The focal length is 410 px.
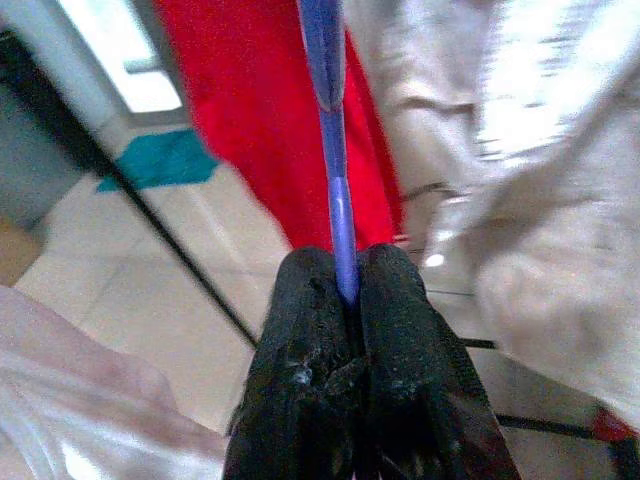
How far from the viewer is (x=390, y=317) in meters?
0.07

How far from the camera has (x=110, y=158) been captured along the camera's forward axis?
1.733 ft

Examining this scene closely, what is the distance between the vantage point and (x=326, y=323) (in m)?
0.07

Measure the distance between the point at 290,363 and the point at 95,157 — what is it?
1.778 ft

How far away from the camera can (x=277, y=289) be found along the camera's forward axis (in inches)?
3.14

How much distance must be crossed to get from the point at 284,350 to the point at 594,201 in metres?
0.28

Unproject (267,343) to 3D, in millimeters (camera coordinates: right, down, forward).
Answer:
(-9, 17, 65)

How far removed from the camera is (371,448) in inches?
2.29

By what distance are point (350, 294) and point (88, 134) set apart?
52.5 centimetres

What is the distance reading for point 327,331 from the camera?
6.7cm

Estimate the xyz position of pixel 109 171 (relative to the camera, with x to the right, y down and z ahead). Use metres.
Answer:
(-0.276, -0.083, 0.528)

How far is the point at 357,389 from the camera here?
60 millimetres

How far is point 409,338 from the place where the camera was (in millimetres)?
62

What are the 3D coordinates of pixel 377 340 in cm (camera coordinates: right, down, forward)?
(0.9, 1.6, 6.3)

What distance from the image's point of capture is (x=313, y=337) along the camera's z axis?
65mm

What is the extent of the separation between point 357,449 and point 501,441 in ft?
0.07
